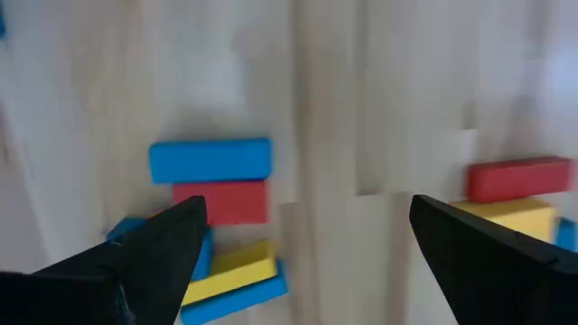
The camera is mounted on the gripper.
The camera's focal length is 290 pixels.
Which way should the gripper move sideways to bump into the blue block at (200, 162), left or right, from the camera's view? Left.
Would you be wrong to say the blue block at (200, 162) is in neither the centre nor the left of the picture? Yes.
